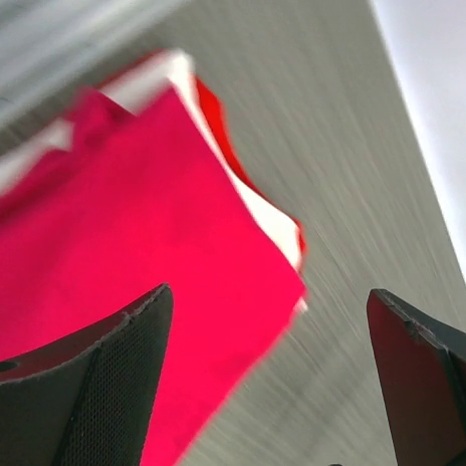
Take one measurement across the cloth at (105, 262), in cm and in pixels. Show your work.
Actual size ≈ 20.6 cm
Opposite edges: (15, 187), (242, 375)
Apparent size = √((242 − 15)² + (375 − 187)²) = 295 px
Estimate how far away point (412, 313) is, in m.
0.112
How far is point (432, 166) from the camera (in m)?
0.508
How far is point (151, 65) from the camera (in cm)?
25.3
